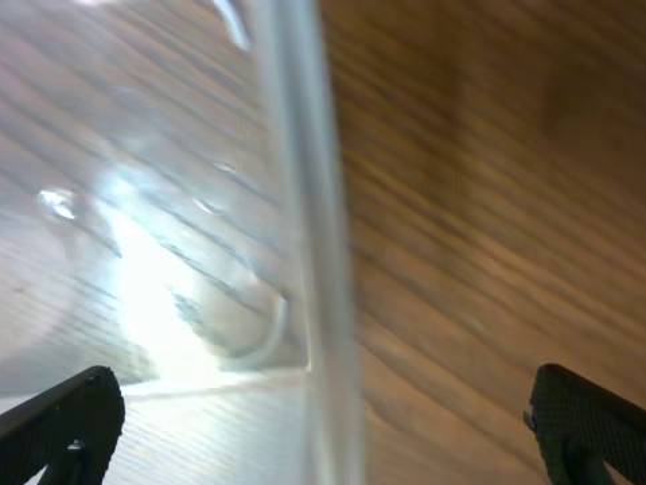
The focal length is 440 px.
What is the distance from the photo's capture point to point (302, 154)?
155 millimetres

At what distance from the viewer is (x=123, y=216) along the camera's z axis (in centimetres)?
16.2

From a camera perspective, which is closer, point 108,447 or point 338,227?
point 108,447

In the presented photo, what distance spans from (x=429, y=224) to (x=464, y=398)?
0.251ft

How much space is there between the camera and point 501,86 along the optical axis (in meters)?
0.149

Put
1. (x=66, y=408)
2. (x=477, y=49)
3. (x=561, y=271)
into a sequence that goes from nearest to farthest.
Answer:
(x=66, y=408) → (x=477, y=49) → (x=561, y=271)

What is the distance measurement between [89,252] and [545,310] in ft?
0.585

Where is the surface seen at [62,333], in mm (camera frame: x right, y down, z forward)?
(-106, 37, 176)

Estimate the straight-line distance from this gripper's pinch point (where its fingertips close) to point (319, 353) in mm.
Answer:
83

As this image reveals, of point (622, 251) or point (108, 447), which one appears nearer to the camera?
point (108, 447)

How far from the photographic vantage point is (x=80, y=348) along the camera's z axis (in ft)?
0.583

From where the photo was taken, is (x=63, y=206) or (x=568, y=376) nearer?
(x=568, y=376)

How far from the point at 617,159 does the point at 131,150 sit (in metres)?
0.173

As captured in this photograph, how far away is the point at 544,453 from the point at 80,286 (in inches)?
6.48

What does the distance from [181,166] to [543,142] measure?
0.129m

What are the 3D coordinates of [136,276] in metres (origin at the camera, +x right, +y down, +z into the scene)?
(-0.073, 0.013, 0.169)

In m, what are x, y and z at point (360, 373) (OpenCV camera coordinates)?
(0.015, 0.054, 0.179)

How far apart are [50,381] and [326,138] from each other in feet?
0.504

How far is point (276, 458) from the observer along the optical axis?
19.1cm

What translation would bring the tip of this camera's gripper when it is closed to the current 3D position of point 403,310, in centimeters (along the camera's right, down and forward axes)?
(3.3, -0.8, 7.6)

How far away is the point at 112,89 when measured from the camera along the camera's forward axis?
150mm

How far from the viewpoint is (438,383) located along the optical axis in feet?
0.590

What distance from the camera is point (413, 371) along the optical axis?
178 millimetres

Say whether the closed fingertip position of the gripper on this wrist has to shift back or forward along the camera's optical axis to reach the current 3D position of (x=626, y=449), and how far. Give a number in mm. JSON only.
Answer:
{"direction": "back", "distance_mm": 29}

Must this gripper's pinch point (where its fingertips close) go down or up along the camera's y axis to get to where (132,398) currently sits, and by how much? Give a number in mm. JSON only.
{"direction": "down", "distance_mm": 32}

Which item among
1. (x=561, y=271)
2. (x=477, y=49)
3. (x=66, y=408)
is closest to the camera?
(x=66, y=408)

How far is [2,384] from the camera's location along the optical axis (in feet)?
0.600
